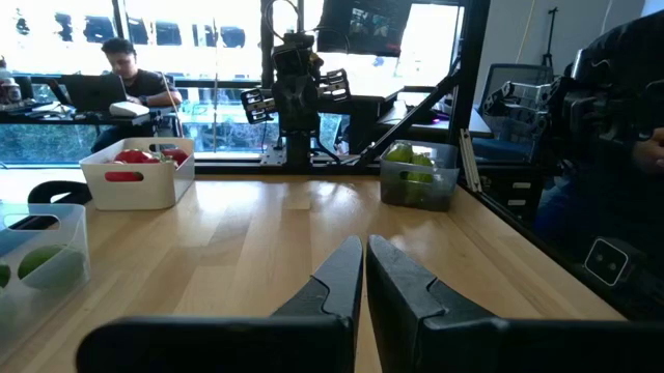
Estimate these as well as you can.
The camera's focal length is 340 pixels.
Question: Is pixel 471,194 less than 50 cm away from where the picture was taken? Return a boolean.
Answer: False

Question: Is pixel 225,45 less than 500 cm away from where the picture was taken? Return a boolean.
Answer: True

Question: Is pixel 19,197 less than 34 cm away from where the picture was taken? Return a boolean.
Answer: False

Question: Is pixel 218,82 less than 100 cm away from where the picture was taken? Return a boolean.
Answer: False

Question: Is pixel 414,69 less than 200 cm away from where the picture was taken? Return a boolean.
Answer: False

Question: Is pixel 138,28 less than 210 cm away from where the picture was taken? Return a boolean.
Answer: False

